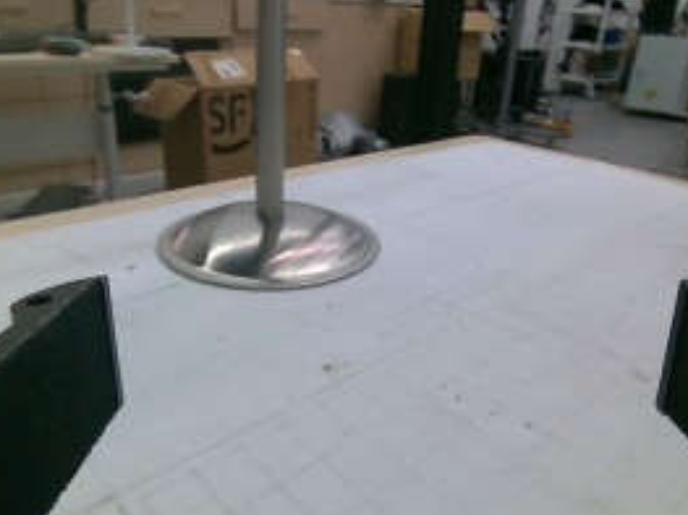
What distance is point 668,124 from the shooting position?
462.6cm

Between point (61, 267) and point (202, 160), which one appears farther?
point (202, 160)

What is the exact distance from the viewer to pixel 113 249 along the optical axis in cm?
36.4

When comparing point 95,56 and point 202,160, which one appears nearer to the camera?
point 95,56

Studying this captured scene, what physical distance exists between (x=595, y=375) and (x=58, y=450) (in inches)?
9.78

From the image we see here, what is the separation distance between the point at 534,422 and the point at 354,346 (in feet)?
0.29

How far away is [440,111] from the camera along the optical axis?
153.4 cm

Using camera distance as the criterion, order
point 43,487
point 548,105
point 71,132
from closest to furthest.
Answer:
point 43,487
point 71,132
point 548,105

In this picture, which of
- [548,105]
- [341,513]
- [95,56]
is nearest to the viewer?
[341,513]

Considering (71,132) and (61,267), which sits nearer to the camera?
(61,267)

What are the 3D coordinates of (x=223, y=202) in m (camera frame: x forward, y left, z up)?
(0.461, 0.098, 0.044)

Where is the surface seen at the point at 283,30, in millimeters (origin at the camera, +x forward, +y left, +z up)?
(337, 36, 134)

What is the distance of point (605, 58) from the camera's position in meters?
5.36

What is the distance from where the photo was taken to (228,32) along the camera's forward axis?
9.057 ft

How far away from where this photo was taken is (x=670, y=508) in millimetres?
194

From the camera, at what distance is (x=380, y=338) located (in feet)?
0.94

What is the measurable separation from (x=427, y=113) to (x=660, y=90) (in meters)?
4.33

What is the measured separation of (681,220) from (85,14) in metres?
1.91

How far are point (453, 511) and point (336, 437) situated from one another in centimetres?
5.2

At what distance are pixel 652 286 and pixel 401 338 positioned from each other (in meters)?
0.18

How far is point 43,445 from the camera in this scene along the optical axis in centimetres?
6.9

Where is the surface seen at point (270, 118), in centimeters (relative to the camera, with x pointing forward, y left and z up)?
(35.5, 4.6, 8.6)

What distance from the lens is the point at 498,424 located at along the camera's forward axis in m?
0.23
